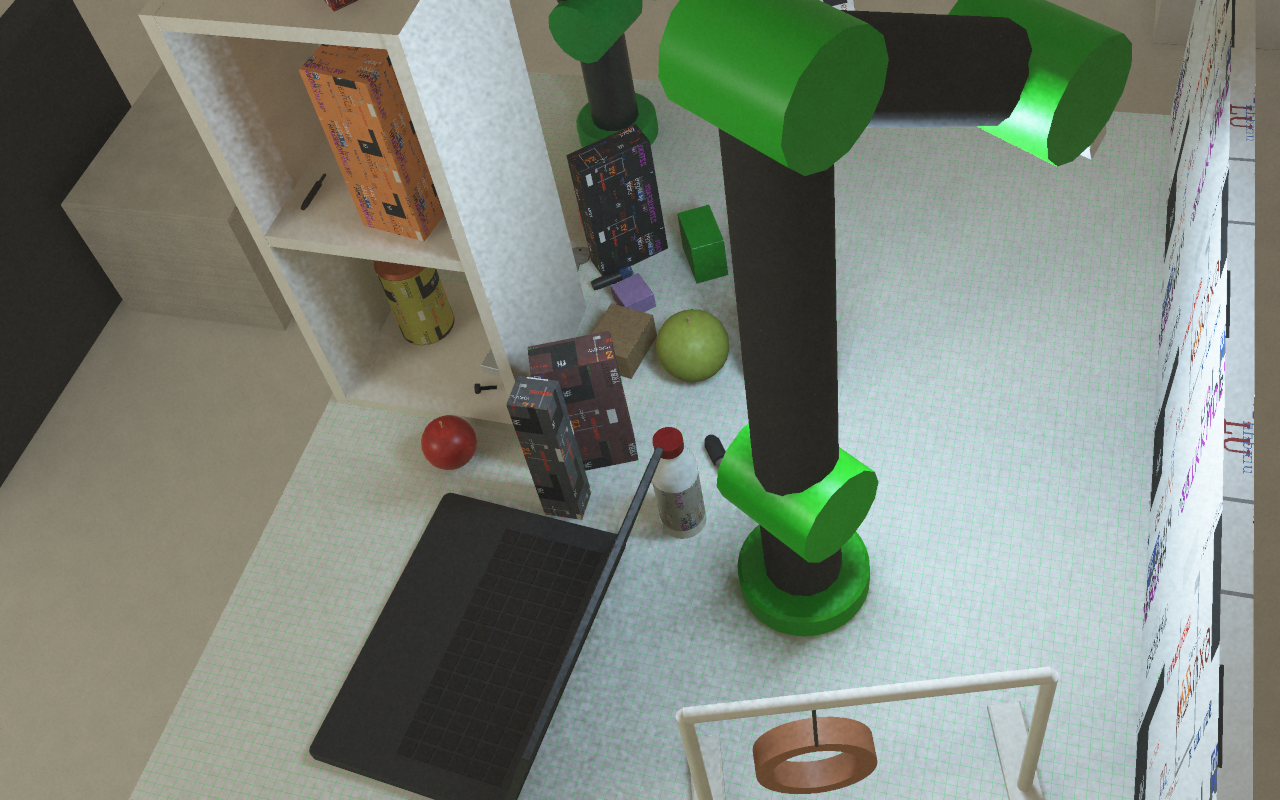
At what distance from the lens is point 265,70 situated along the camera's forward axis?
131.5 centimetres

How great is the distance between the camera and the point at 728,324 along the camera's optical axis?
1573 millimetres

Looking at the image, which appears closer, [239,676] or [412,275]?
[239,676]

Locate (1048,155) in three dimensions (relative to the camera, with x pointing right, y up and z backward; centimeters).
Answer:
(28.9, 17.3, -94.2)

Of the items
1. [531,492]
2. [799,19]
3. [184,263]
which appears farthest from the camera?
[184,263]

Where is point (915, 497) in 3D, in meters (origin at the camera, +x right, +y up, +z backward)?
(0.288, -0.102, -1.393)

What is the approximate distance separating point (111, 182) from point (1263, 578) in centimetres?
234.8

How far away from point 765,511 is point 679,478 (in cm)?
15.4

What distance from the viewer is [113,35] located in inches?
146.56

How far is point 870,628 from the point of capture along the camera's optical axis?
1308 millimetres

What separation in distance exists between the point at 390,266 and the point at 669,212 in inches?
15.04

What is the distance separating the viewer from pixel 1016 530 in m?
1.353

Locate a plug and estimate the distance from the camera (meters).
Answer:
[612,278], 1.629 meters

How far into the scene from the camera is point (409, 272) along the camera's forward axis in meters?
1.503

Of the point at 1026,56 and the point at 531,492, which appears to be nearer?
the point at 1026,56

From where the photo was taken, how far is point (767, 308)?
978 mm

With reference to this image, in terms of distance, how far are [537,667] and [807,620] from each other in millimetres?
269

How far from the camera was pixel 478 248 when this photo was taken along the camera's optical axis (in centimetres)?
129.1
